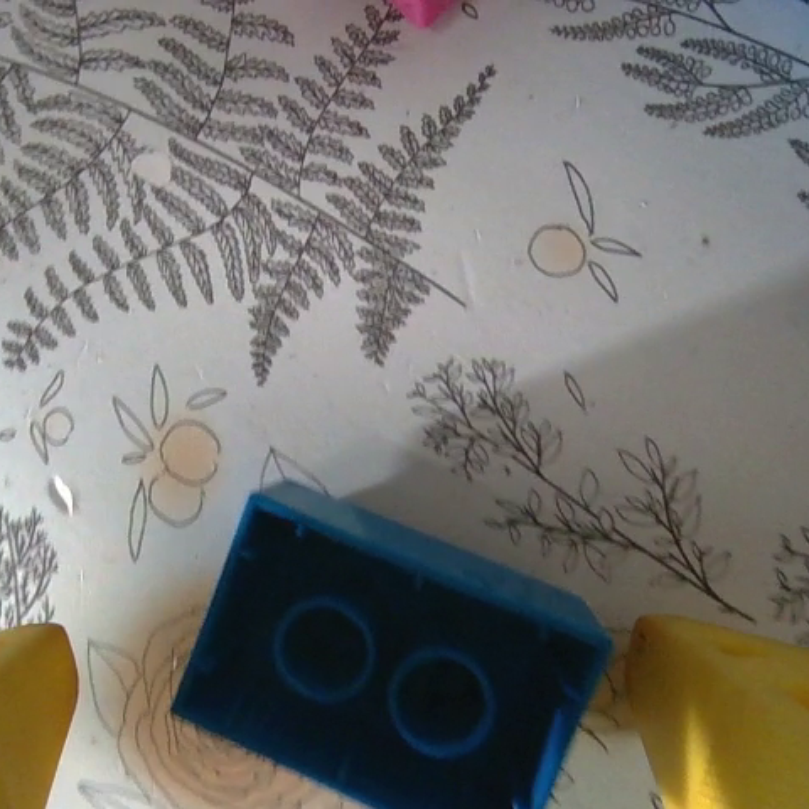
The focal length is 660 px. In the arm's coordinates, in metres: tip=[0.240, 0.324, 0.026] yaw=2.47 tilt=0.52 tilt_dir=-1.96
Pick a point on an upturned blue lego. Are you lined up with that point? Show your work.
Upturned blue lego: at (391, 675)
Going straight down, the gripper lands at: (352, 654)
Error right in the picture ~ 0.006 m
Error up in the picture ~ 0.000 m
Picture right, in the arm's axes = (cos(yaw), sin(yaw)) = (cos(2.47), sin(2.47)) = (-0.783, 0.622)
Picture up, in the arm's axes = (-sin(yaw), cos(yaw)) = (-0.622, -0.783)
Move = error right * picture right + error up * picture up = 0.006 * (-0.783, 0.622) + 0.000 * (-0.622, -0.783) = (-0.005, 0.004) m
New position = tip + move = (0.240, 0.324) + (-0.005, 0.004) = (0.235, 0.328) m
Length of the move = sqrt((-0.005)**2 + 0.004**2) = 0.006 m
Lined up (within 0.02 m)? 0.006 < 0.02, so yes
